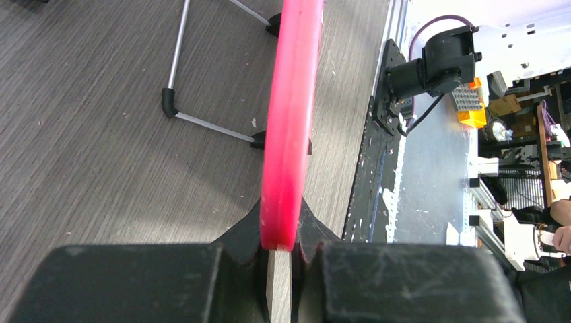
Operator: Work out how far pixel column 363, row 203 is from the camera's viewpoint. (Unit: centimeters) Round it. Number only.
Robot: 45
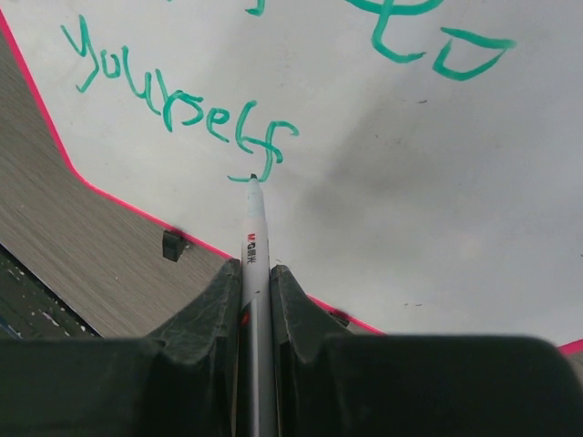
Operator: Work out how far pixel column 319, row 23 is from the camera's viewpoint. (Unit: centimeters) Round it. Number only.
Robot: 13
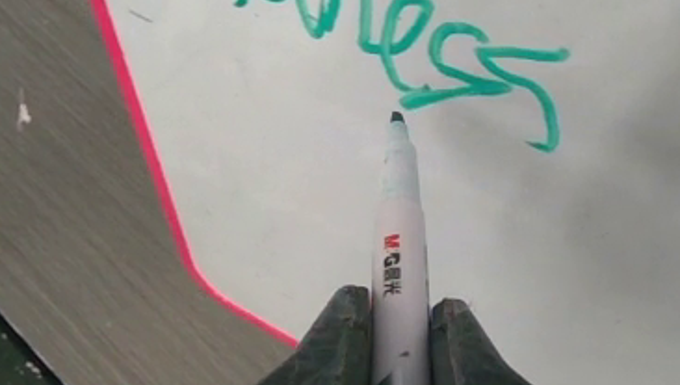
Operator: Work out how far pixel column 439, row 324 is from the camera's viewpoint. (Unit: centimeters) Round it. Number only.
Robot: 12
